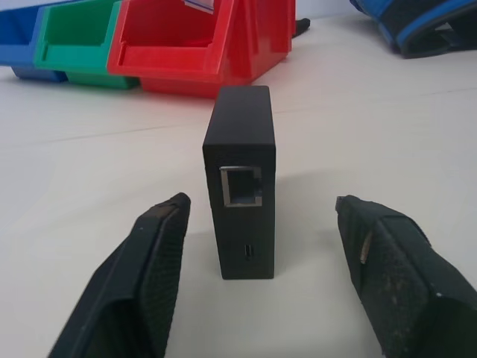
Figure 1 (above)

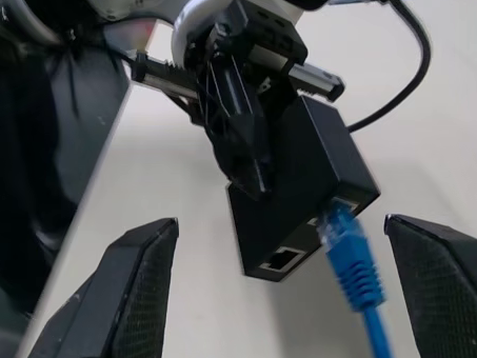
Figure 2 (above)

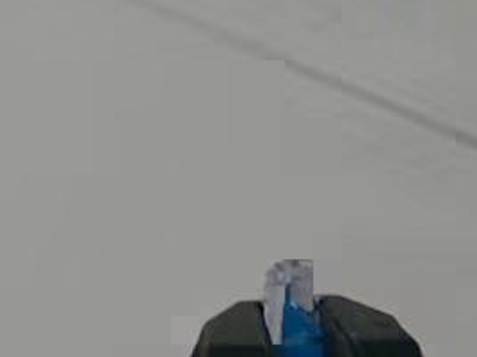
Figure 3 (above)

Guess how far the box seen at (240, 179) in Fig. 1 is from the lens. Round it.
9 cm
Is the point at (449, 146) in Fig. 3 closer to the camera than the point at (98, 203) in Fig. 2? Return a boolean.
true
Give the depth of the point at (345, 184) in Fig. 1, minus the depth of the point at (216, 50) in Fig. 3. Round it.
-7 cm
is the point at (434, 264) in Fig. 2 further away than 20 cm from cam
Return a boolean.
false
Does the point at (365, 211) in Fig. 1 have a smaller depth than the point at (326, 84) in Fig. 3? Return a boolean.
true
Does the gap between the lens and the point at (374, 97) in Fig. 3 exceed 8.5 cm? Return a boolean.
true
